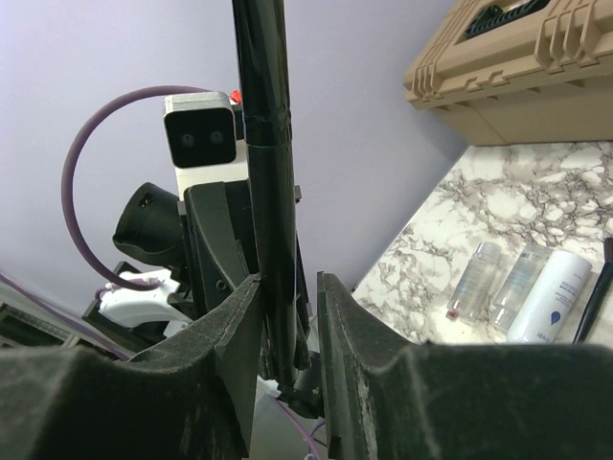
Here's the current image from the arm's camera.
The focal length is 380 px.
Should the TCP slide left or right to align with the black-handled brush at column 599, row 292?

Right.

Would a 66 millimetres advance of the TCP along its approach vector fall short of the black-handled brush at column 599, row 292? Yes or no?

Yes.

